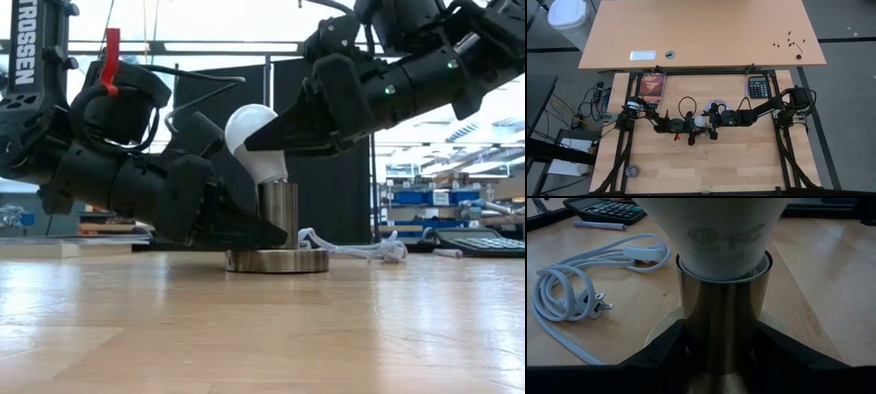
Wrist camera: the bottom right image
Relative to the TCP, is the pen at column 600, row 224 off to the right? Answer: No.
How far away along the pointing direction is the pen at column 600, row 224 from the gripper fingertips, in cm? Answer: 29 cm.
